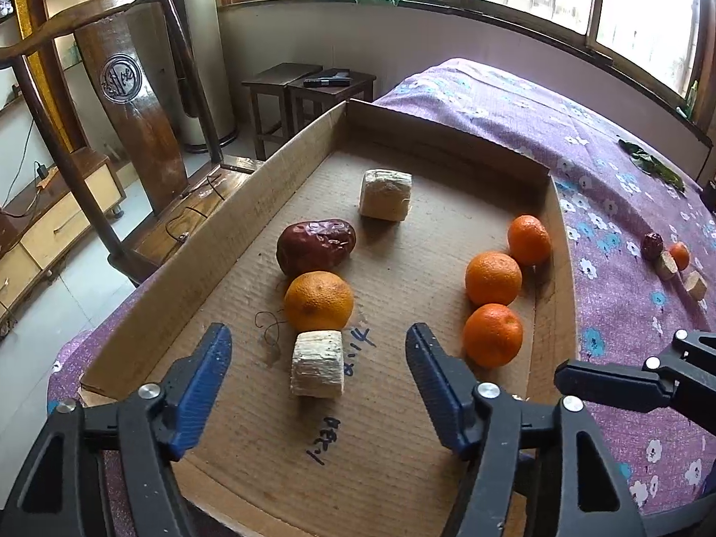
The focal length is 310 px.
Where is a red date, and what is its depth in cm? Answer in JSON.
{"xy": [315, 246], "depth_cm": 16.3}
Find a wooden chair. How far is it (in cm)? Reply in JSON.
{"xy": [128, 107], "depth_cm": 48.9}
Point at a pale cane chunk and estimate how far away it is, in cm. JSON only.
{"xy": [318, 363], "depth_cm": 12.0}
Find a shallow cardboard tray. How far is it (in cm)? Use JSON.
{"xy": [239, 203], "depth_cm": 18.2}
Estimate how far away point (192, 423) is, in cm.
7.3
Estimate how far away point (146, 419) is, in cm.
6.1
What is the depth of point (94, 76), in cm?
40.4
